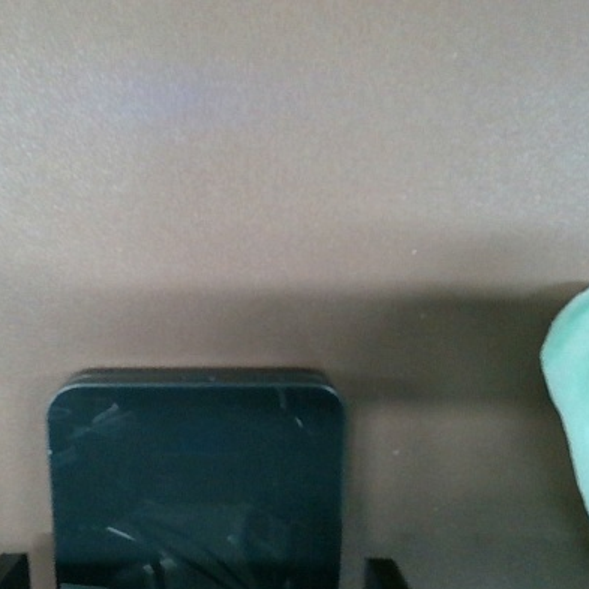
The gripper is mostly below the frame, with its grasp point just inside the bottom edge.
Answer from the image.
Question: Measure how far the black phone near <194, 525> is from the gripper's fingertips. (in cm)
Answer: About 3.1 cm.

